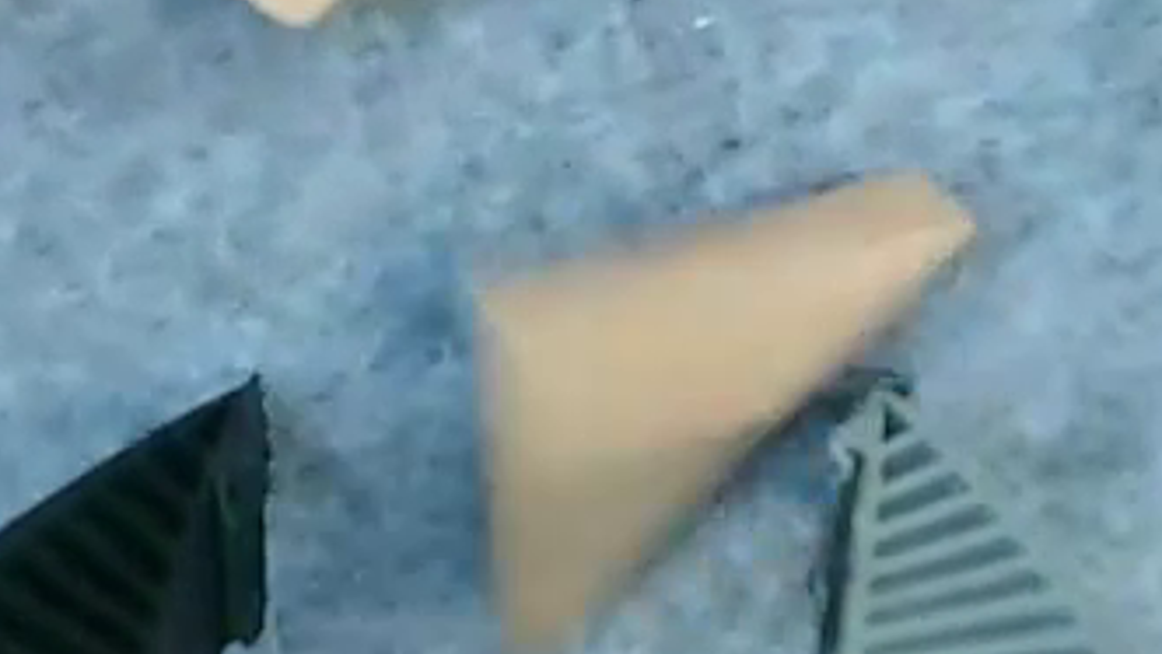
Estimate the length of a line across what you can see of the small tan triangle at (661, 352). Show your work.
Real size ≈ 1.8 cm
Endpoints: (573, 263), (750, 442)
Size in pixels = sqrt((750 - 573)^2 + (442 - 263)^2) = 252 px
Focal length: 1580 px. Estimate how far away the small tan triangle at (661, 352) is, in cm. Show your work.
Depth = focal length * real size / size in pixels = 1580 * 1.8 / 252 = 11.3 cm
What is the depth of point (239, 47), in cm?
10.7
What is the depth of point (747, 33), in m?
0.108
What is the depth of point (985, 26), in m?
0.108
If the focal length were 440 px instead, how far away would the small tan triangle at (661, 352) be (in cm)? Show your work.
Depth = focal length * real size / size in pixels = 440 * 1.8 / 252 = 3.1 cm
